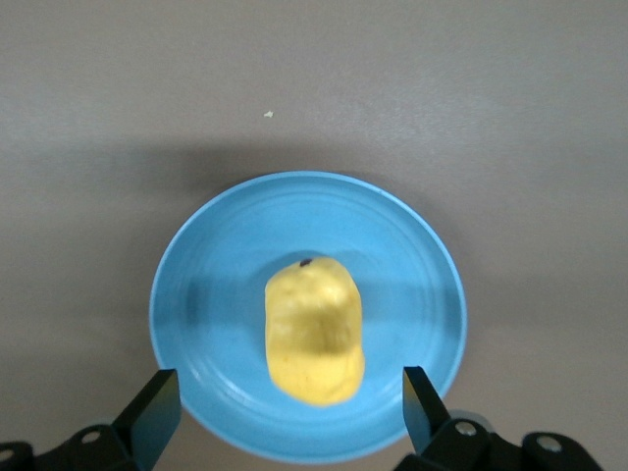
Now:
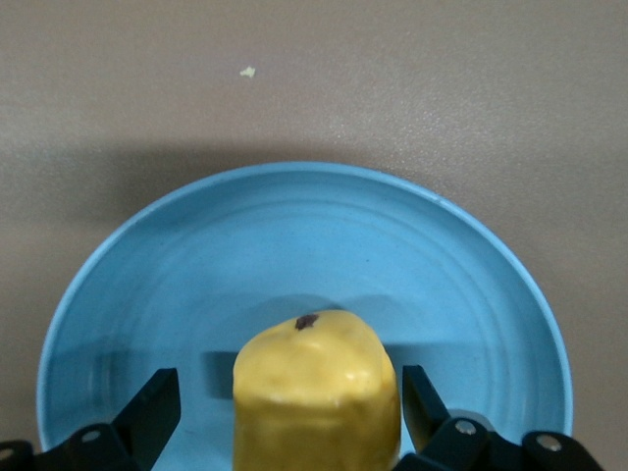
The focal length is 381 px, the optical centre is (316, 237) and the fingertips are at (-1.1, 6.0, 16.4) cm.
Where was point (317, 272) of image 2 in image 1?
[314, 236]
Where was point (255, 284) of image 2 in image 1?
[276, 243]
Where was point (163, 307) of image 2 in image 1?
[219, 259]
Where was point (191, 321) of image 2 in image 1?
[236, 267]
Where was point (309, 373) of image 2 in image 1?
[307, 287]
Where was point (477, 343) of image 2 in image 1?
[415, 280]
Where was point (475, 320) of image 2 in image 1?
[412, 265]
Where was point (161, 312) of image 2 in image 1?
[217, 262]
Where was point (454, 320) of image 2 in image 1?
[400, 266]
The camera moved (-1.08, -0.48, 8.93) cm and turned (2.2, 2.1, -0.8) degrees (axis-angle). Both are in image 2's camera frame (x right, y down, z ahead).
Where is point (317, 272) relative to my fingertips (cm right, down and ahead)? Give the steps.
Match in image 1: (314, 236)
Lens distortion: small
With the camera's turn undone = (314, 236) rotated by (-2.2, -2.1, 0.8) degrees = (300, 251)
Parallax in y = 251 - 272 = -21 px
Pixels from centre = 251 - 237 = 14 px
Depth = (focal length * move down - pixels from centre * move ahead) / parallax = (381 * (-0.48) - 14 * 8.93) / (-21) = (-182.88 - 125.02) / (-21) = -307.9 / (-21) = 14.7 cm
Right of the camera = (x - centre x) * depth / focal length = (317 - 316) * 14.7 / 381 = 0.0 cm
Down from the camera = (y - centre y) * depth / focal length = (272 - 237) * 14.7 / 381 = 1.4 cm
From the fingertips = (right, down, depth) - fingertips = (0.0, 1.4, 14.7) - (-1.1, 6.0, 16.4) = (1.1, -4.6, -1.7) cm
Between the fingers? no
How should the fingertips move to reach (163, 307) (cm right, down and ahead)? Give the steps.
Match in image 1: (219, 259)
Lens distortion: small
With the camera's turn undone = (219, 259) rotated by (-2.2, -2.1, 0.8) degrees = (203, 273)
Parallax in x = 203 - 163 = 40 px
Pixels from centre = 203 - 316 = -113 px
Depth = (focal length * move right - pixels from centre * move ahead) / parallax = (381 * (-1.08) - (-113) * 8.93) / 40 = (-411.48 - (-1009.09)) / 40 = 597.61 / 40 = 14.9 cm
Right of the camera = (x - centre x) * depth / focal length = (163 - 316) * 14.9 / 381 = -6.0 cm
Down from the camera = (y - centre y) * depth / focal length = (307 - 237) * 14.9 / 381 = 2.7 cm
From the fingertips = (right, down, depth) - fingertips = (-6.0, 2.7, 14.9) - (-1.1, 6.0, 16.4) = (-4.9, -3.3, -1.5) cm
Between the fingers? no
